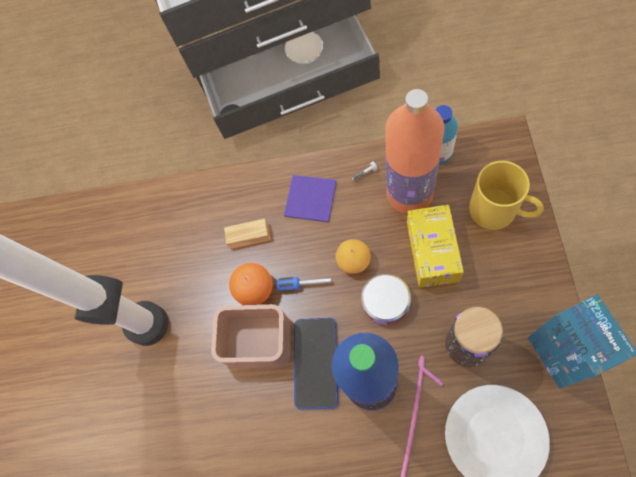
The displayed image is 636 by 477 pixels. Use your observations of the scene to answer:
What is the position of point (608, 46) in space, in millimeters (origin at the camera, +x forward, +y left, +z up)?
(2164, -1115, 736)

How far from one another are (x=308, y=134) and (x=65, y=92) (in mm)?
1086

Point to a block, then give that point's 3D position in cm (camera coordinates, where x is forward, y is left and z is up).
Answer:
[246,234], at (105.3, 13.3, 0.8)

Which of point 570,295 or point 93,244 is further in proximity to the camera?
point 93,244

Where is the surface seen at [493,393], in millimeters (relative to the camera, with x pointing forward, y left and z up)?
(919, -286, -252)

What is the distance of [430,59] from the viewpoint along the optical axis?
2243 mm

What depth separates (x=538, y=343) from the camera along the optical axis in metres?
0.91

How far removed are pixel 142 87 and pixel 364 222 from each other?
165.9 cm

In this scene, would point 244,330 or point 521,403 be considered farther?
point 244,330

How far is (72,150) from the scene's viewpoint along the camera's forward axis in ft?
7.56

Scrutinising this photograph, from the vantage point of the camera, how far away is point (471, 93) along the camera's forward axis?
2.17 m

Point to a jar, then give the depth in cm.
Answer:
[474, 336], 83.0 cm

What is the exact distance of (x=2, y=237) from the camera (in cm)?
65.3

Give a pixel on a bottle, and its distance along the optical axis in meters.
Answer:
(413, 153), 0.841 meters

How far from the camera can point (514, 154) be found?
1.07 metres

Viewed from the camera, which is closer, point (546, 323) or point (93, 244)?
point (546, 323)

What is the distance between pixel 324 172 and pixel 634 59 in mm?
1655

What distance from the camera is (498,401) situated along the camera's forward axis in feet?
3.01

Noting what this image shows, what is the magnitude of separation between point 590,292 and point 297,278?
1.26 metres

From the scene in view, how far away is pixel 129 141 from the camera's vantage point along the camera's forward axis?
7.497 feet
